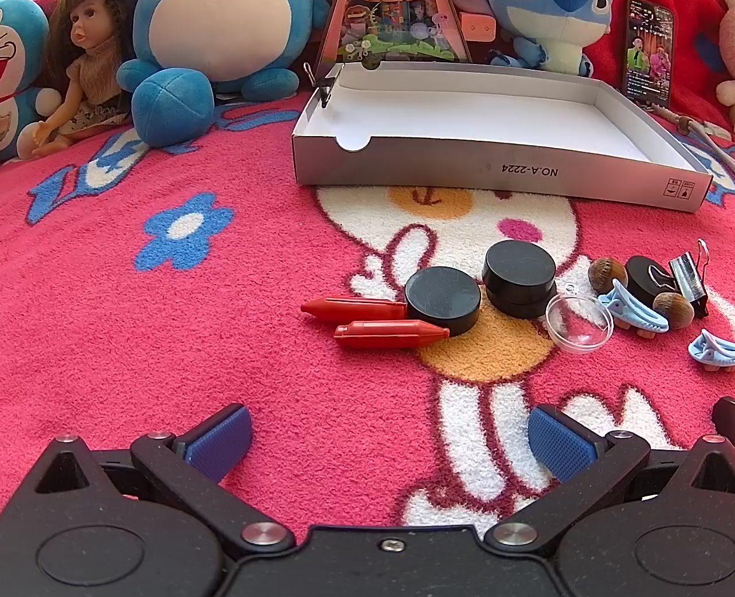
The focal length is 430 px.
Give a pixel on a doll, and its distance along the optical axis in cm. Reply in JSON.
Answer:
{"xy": [80, 67], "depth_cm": 37.0}

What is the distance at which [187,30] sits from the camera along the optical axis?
32.8 cm

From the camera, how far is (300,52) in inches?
16.07

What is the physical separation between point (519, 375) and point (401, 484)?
65mm

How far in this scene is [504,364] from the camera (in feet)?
0.536

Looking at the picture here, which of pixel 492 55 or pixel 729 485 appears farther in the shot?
pixel 492 55

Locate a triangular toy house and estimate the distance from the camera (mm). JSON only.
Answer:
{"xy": [395, 10], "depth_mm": 381}

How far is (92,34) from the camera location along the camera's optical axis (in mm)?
335

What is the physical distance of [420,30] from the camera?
390 mm

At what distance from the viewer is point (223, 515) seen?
0.209 ft

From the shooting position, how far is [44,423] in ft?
0.477

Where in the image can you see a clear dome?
[579, 324]

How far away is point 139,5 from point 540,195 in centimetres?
42.9

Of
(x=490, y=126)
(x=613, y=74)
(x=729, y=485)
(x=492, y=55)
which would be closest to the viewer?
(x=729, y=485)

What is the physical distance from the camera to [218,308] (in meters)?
0.191

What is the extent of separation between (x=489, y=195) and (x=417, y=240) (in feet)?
0.221

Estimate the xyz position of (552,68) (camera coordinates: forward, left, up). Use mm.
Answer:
(387, -198, 253)

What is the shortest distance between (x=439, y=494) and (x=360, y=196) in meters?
0.181

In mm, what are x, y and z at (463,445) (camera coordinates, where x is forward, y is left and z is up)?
(139, -33, -51)

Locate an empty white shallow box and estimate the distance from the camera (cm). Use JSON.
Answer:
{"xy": [475, 161], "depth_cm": 24.1}

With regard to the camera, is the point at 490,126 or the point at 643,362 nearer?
the point at 643,362
